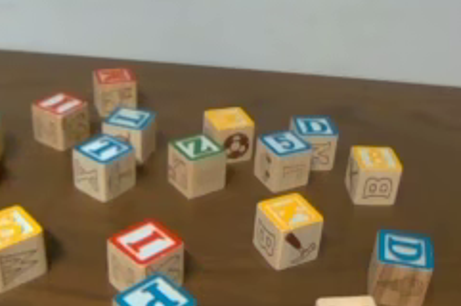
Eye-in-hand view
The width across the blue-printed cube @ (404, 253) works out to 3.4cm.
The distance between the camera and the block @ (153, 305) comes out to 29.2cm.
